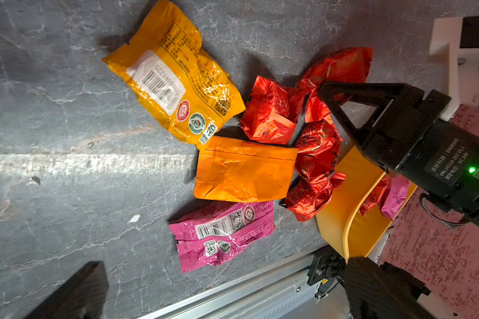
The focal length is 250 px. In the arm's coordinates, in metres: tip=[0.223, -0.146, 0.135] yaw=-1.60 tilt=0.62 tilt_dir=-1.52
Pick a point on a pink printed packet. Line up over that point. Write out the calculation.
Pink printed packet: at (215, 232)
Where the gripper would land: (128, 142)
Error right in the image ≈ 0.057 m
Error up in the image ≈ -0.093 m
Image right, in the arm's axes = (cos(yaw), sin(yaw)) = (cos(-1.60), sin(-1.60)) = (-0.029, -1.000)
Image up, in the arm's axes = (-sin(yaw), cos(yaw)) = (1.000, -0.029)
Move = error right × image right + error up × image up = 0.057 × (-0.029, -1.000) + (-0.093) × (1.000, -0.029) = (-0.095, -0.054) m
Target = tip + move = (0.223, -0.146) + (-0.095, -0.054) = (0.128, -0.200) m
Distance to move = √((-0.095)² + (-0.054)²) = 0.109 m
Lined up before moving (within 0.02 m)? 0.109 ≥ 0.02, so no
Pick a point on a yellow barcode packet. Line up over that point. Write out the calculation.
Yellow barcode packet: at (180, 84)
Where the gripper would land: (128, 142)
Error right in the image ≈ 0.031 m
Error up in the image ≈ 0.044 m
Image right, in the arm's axes = (cos(yaw), sin(yaw)) = (cos(-1.60), sin(-1.60)) = (-0.029, -1.000)
Image up, in the arm's axes = (-sin(yaw), cos(yaw)) = (1.000, -0.029)
Move = error right × image right + error up × image up = 0.031 × (-0.029, -1.000) + 0.044 × (1.000, -0.029) = (0.043, -0.032) m
Target = tip + move = (0.223, -0.146) + (0.043, -0.032) = (0.266, -0.178) m
Distance to move = √(0.043² + (-0.032)²) = 0.054 m
Lined up before moving (within 0.02 m)? 0.054 ≥ 0.02, so no
